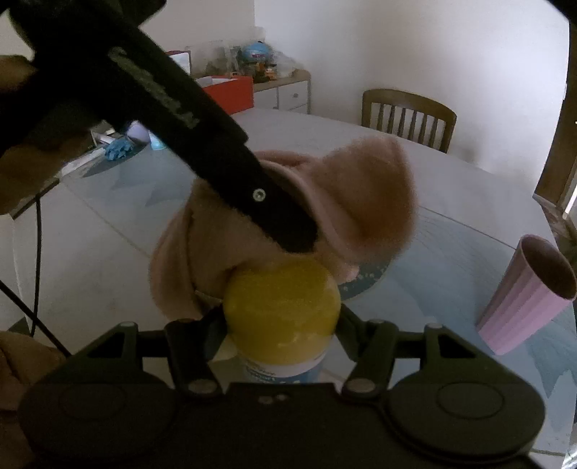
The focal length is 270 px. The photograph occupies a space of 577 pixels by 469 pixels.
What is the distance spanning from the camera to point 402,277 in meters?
0.270

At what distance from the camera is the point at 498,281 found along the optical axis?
0.835ft

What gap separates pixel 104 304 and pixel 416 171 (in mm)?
543

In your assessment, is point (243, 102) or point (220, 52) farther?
point (220, 52)

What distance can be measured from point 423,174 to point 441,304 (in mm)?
304

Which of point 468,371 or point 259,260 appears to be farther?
point 259,260

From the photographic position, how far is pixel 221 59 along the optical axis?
3.383 ft

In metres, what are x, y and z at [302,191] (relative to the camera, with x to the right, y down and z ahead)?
(0.008, -0.024, 0.114)

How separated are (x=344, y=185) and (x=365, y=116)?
4.041ft

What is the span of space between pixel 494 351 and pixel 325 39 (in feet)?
4.648

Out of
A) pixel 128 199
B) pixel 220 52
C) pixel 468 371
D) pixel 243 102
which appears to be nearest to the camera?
pixel 468 371

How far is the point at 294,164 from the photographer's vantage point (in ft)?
0.403

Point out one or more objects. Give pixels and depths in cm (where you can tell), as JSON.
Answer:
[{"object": "chair", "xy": [407, 115], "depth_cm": 106.5}, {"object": "container", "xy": [281, 314], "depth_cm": 10.5}, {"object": "table", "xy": [108, 252], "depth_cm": 30.4}, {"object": "pink cup", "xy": [526, 303]}]

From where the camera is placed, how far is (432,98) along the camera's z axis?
3.146ft

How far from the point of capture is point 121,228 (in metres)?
0.340

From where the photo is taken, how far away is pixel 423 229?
1.077 ft

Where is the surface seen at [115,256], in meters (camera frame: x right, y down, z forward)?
(-0.215, 0.012, 0.298)

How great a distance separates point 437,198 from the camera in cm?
38.7
